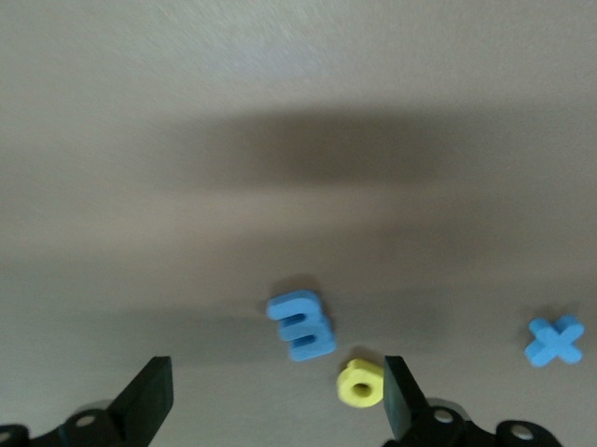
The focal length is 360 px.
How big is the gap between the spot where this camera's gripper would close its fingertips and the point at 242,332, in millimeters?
30

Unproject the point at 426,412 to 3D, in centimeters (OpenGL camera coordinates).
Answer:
(3.8, -5.6, -10.8)

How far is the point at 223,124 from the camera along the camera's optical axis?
0.146 m

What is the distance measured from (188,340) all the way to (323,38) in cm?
15.5

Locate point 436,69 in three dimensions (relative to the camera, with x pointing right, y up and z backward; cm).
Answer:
(5.1, 6.0, -13.7)

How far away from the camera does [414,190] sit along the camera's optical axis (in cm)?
15.5

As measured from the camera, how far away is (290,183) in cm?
15.5

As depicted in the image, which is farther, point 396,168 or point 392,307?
point 392,307

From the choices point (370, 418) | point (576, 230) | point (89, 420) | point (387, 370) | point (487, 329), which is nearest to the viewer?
point (89, 420)

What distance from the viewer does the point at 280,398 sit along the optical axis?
20.2 centimetres

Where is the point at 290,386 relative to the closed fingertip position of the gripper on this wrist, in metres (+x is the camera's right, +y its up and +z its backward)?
(0.004, -0.026, -0.035)

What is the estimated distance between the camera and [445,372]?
0.635ft

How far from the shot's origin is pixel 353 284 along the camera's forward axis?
6.82 inches

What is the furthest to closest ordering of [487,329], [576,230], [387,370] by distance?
[487,329]
[576,230]
[387,370]

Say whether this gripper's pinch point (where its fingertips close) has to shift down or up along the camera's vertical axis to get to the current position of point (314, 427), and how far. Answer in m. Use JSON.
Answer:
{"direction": "down", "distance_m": 0.056}

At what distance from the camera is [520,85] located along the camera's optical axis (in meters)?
0.138

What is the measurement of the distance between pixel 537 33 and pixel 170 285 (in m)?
0.185

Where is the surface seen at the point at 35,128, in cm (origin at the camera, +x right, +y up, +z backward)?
(-10.9, 4.1, -14.8)

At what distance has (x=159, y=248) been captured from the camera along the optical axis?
167 millimetres

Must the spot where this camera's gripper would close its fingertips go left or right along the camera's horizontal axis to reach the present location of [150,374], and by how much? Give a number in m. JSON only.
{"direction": "left", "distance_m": 0.045}

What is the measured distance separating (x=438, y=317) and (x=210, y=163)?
0.132 metres

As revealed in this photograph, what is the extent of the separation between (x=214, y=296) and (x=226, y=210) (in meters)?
0.046

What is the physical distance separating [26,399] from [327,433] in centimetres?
17.5

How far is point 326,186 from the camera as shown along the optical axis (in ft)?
0.508

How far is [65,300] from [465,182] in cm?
19.8

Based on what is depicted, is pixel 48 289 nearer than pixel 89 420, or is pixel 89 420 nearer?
pixel 89 420

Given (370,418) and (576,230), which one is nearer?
(576,230)
